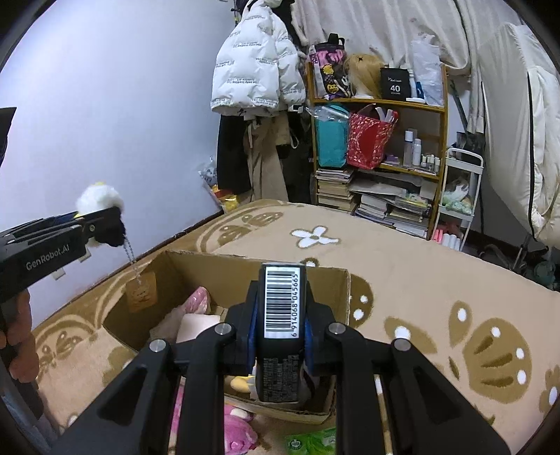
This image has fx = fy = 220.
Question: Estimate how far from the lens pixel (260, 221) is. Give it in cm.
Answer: Around 56.7 centimetres.

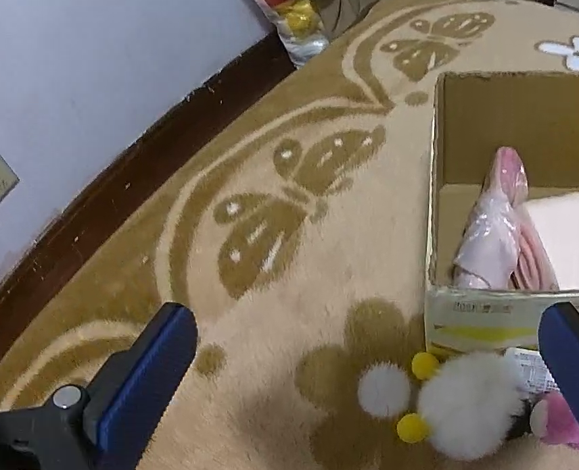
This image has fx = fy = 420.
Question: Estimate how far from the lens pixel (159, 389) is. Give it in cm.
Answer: Around 9.2 centimetres.

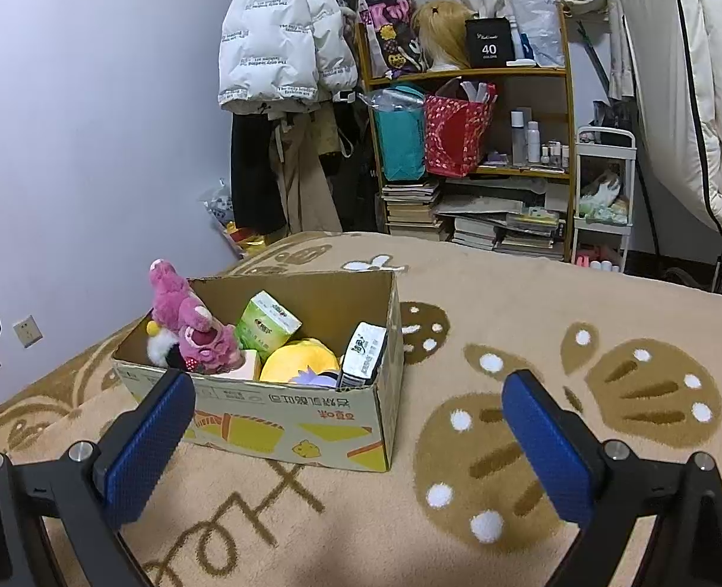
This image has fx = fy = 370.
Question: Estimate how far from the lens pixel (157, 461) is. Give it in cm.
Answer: Around 7.7 centimetres.

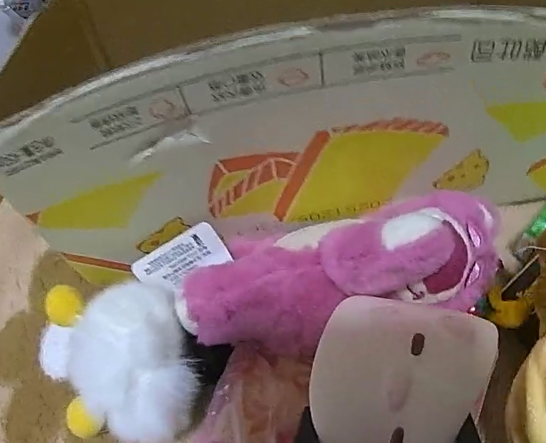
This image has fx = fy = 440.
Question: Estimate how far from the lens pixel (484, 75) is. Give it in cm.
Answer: Around 13.1 centimetres.

